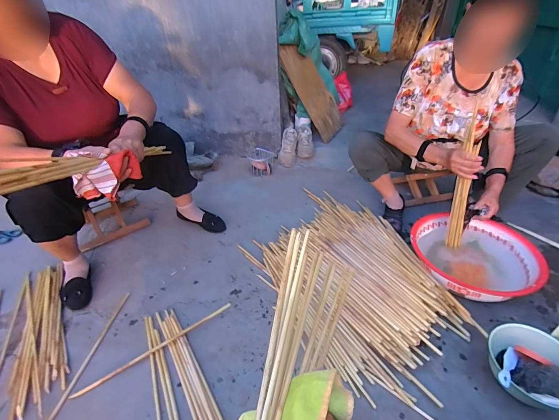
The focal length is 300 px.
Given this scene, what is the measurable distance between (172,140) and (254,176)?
0.630m

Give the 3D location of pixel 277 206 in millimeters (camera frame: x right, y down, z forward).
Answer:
(-8, -18, 1396)

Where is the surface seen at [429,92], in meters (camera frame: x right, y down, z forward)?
(0.502, -0.390, 1.012)

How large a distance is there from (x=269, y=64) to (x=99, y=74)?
31.26 inches

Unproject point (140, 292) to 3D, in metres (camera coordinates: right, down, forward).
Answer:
(-0.471, 0.278, 1.024)

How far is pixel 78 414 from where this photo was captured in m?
0.725

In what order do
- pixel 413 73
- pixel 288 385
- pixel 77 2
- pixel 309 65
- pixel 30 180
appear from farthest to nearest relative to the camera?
1. pixel 309 65
2. pixel 77 2
3. pixel 413 73
4. pixel 30 180
5. pixel 288 385

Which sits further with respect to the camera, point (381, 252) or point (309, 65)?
point (309, 65)

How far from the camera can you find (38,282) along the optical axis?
1.046 metres

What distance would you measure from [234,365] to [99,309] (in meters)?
0.475

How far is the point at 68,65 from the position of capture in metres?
0.823

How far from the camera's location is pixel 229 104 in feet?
5.112

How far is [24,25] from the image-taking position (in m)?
0.729

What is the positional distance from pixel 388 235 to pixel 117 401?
962mm

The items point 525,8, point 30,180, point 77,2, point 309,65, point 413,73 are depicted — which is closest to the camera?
point 30,180

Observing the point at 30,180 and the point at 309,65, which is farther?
the point at 309,65

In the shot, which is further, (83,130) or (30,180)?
(83,130)

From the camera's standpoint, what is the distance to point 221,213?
1.313 meters

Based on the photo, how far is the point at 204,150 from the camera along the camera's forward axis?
1.708m

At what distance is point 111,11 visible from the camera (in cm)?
130.4

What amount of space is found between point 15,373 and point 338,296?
0.903 metres

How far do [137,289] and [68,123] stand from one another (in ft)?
1.820

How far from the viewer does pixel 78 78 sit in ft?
2.749
